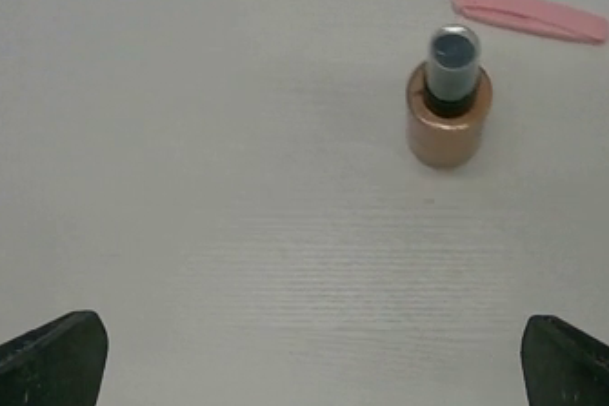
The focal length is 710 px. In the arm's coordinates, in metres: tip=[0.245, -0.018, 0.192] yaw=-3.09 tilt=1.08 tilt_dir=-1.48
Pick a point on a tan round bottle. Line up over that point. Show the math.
Tan round bottle: pixel (449, 88)
Going straight down, the gripper lands at: (362, 362)
Gap right in the picture ≈ 0.038 m
Gap up in the picture ≈ 0.099 m
Picture right, in the arm's axes = (cos(yaw), sin(yaw)) = (cos(-3.09), sin(-3.09)) = (-0.999, -0.052)
Picture up, in the arm's axes = (-sin(yaw), cos(yaw)) = (0.052, -0.999)
Move = gap right · picture right + gap up · picture up = 0.038 · (-0.999, -0.052) + 0.099 · (0.052, -0.999) = (-0.033, -0.101) m
New position = tip + move = (0.245, -0.018) + (-0.033, -0.101) = (0.212, -0.119) m
Length of the move = √((-0.033)² + (-0.101)²) = 0.106 m
Lined up already (within 0.02 m)? 0.106 ≥ 0.02, so no
